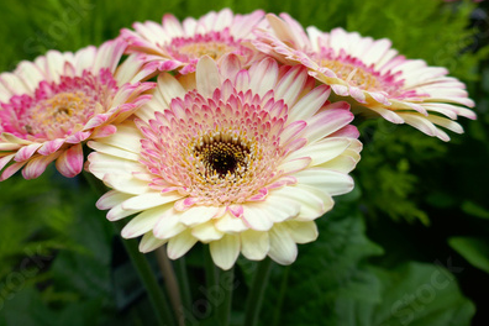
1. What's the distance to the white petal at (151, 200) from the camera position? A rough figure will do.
24 centimeters.
